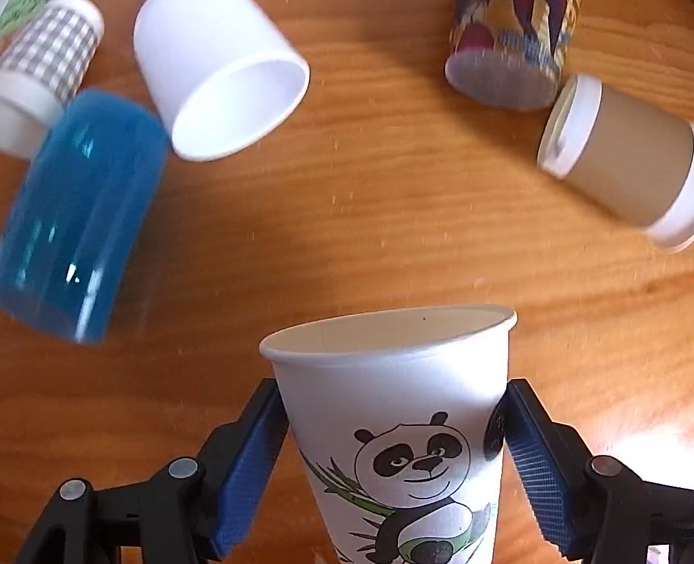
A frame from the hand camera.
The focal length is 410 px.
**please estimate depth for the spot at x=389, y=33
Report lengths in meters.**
0.201 meters from the camera.

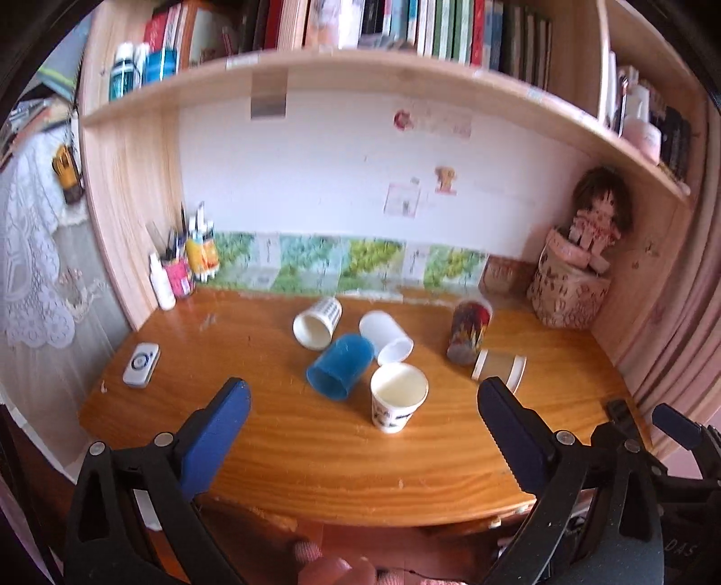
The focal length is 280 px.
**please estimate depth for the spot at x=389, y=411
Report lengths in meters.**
0.323 meters from the camera.

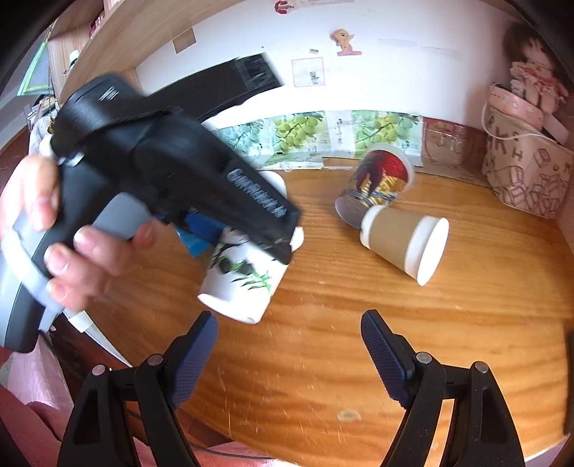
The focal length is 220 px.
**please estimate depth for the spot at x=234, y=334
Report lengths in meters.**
0.215 meters from the camera.

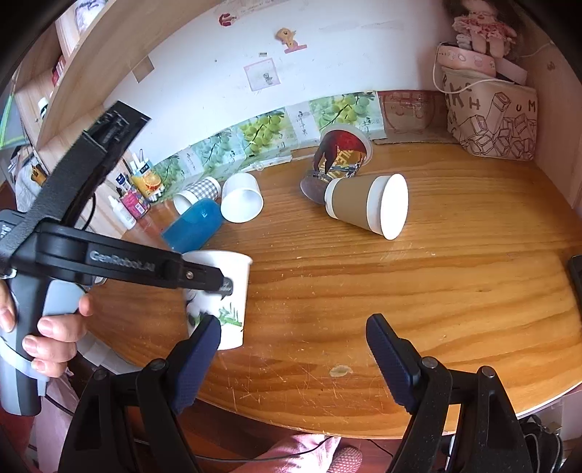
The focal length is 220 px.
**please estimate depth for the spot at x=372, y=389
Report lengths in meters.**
0.151 meters from the camera.

